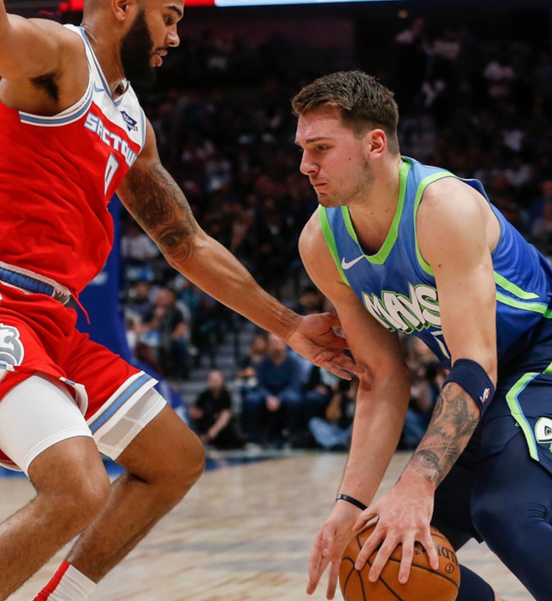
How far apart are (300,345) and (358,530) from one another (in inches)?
41.6

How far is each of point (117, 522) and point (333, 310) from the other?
33.1 ft

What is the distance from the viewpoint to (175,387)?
14.9m

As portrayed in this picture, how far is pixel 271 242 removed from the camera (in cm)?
1789

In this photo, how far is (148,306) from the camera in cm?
1651

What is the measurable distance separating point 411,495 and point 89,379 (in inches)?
43.7

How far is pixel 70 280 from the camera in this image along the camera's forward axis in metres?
3.71

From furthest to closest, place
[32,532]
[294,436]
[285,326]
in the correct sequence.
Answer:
[294,436]
[285,326]
[32,532]

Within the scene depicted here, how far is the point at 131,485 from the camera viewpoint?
3849mm

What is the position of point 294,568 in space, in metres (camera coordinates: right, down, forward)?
(0.09, 1.40, 6.58)

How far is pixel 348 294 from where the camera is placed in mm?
3820

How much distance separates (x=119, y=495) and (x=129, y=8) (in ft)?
4.80

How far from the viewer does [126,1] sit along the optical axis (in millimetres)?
3775

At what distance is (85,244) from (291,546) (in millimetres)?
3977

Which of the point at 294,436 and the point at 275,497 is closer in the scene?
the point at 275,497

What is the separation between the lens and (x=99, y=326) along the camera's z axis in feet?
36.5

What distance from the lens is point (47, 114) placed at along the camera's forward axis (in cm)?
359

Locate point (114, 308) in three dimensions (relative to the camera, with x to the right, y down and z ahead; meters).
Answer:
(-1.42, 0.07, 11.18)

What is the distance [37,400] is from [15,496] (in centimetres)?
702

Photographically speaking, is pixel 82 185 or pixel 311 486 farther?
pixel 311 486

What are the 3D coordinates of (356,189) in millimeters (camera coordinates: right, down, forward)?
(223, -308, 3512)

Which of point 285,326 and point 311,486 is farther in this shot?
point 311,486

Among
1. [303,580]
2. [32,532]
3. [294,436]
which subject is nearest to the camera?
[32,532]
